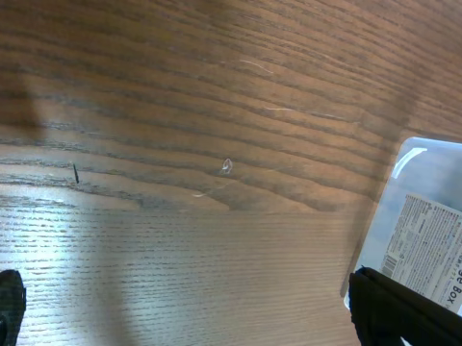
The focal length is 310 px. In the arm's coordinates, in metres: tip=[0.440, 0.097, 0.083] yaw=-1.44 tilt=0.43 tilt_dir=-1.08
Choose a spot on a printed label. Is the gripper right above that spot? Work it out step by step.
Printed label: at (443, 240)
Where the gripper would land: (133, 186)
Offset right in the image ≈ 0.192 m
Offset up in the image ≈ -0.043 m
Image right, in the arm's axes = (cos(yaw), sin(yaw)) = (cos(-1.44), sin(-1.44)) = (0.130, -0.991)
Image up, in the arm's axes = (-sin(yaw), cos(yaw)) = (0.991, 0.130)
Move = offset right * image right + offset up * image up = 0.192 * (0.130, -0.991) + (-0.043) * (0.991, 0.130) = (-0.018, -0.196) m
Target = tip + move = (0.440, 0.097) + (-0.018, -0.196) = (0.422, -0.099) m
Length of the move = sqrt((-0.018)^2 + (-0.196)^2) = 0.197 m
Lined up (within 0.02 m)? 0.197 >= 0.02, so no
